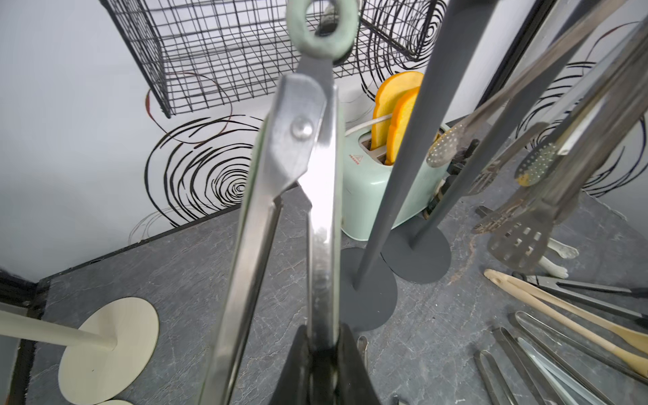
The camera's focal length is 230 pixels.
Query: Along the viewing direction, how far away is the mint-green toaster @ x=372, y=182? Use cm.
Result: approx. 34.2 cm
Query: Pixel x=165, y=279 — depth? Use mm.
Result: approx. 422 mm
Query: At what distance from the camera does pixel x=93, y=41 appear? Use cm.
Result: approx. 26.9 cm
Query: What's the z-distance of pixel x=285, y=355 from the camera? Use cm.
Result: approx. 35.6 cm
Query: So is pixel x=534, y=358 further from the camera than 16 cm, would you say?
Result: yes
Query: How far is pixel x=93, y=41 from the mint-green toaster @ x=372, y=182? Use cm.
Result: approx. 38.6 cm
